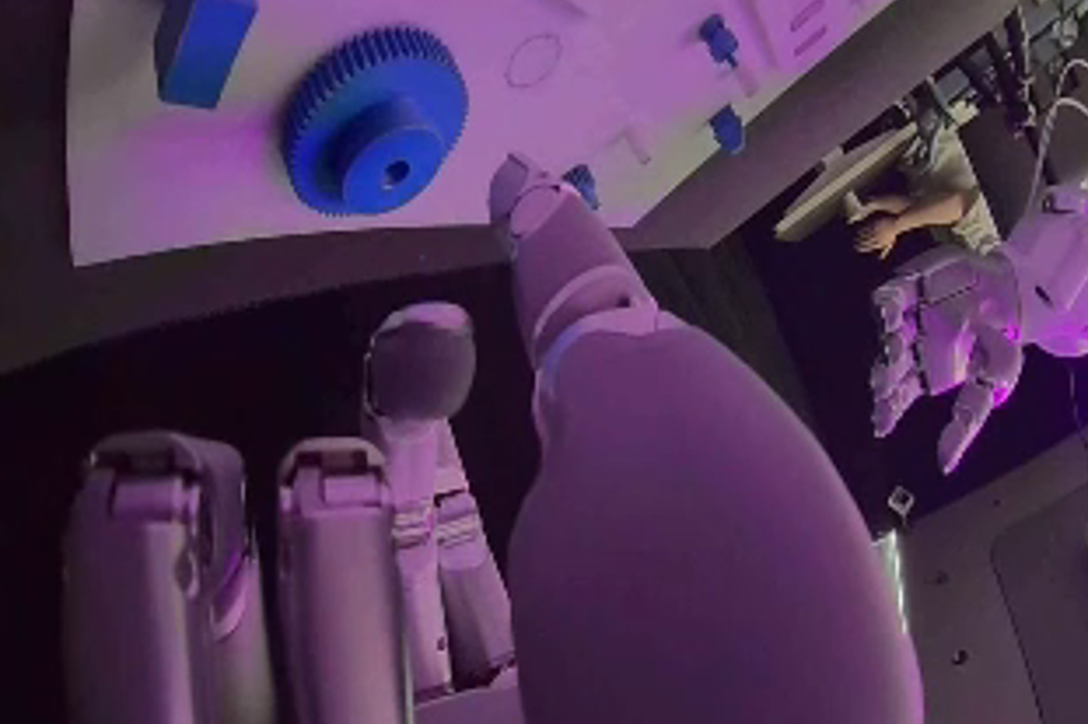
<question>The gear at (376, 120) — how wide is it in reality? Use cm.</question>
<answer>5.8 cm</answer>
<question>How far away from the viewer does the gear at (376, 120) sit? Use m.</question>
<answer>0.120 m</answer>
